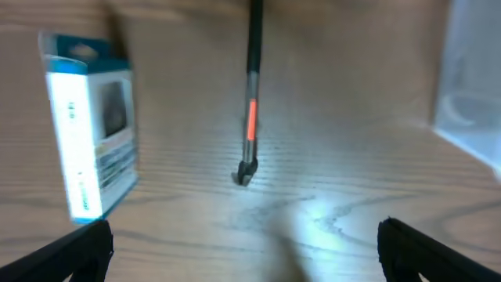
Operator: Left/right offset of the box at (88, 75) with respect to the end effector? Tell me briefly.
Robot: I'd say 11.7 centimetres left.
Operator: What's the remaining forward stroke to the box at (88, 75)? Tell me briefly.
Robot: Something like 11.2 centimetres.
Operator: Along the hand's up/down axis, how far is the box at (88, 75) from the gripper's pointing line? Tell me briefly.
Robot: About 3.5 centimetres up.
